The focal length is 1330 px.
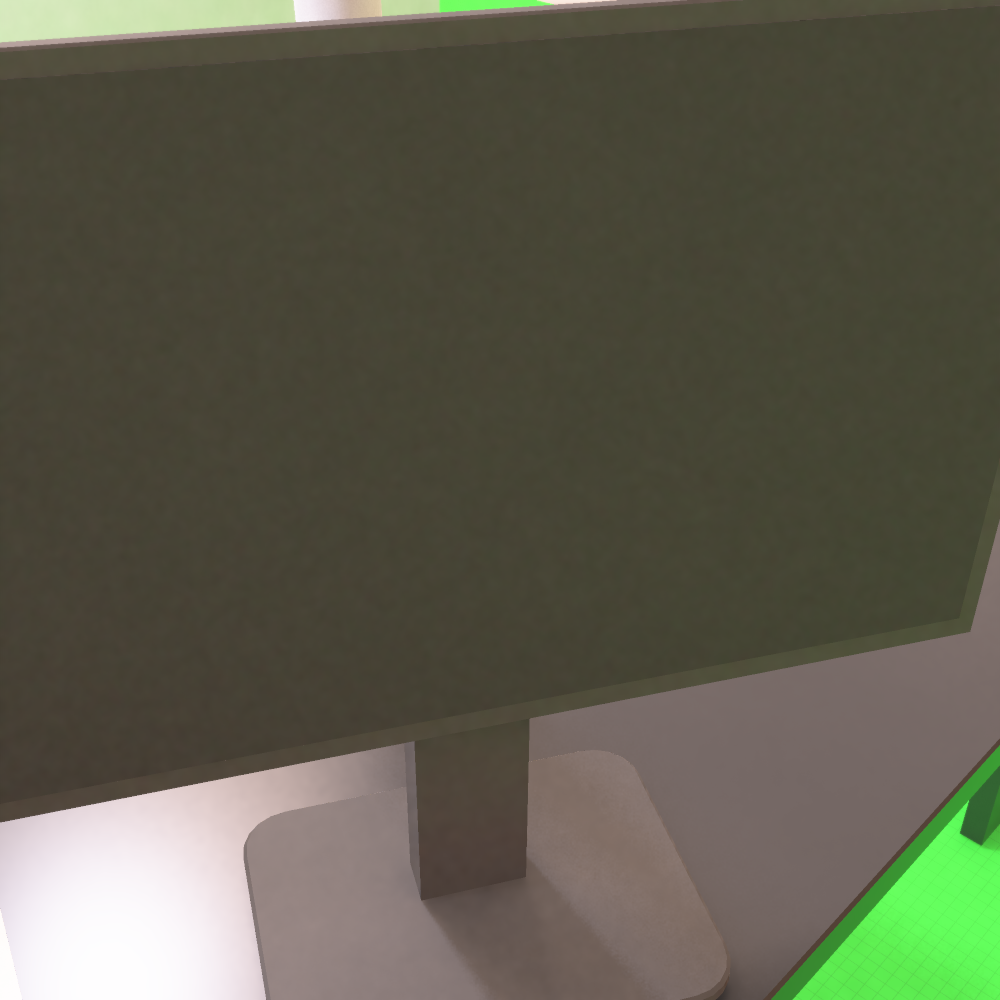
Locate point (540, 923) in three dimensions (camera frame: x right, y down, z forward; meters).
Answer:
(0.020, 0.209, 0.658)

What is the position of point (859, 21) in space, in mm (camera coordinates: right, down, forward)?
(125, -166, 464)

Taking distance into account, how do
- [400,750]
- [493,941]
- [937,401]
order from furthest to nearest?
[400,750], [493,941], [937,401]

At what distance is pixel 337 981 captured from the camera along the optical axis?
630 mm

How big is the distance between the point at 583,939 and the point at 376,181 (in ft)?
1.277

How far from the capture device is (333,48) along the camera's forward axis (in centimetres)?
42.0

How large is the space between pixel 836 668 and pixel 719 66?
471 mm

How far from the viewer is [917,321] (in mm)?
543

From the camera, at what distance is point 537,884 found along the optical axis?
2.226ft

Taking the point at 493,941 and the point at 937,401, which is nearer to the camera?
the point at 937,401

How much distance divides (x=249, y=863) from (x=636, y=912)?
7.86 inches

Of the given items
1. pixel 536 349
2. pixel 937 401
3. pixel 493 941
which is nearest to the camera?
pixel 536 349

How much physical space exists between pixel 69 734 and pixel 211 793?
0.216m

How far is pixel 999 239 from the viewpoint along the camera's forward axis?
20.95 inches

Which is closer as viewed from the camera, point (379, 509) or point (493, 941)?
point (379, 509)

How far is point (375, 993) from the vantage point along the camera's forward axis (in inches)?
24.61

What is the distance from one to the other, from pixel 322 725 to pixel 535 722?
240 mm

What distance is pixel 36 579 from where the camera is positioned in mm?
495

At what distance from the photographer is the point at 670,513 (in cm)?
56.3

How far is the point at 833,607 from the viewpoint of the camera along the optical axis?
622mm

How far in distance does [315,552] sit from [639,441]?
137 millimetres

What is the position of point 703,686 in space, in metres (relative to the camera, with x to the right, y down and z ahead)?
(0.125, 0.114, 0.817)
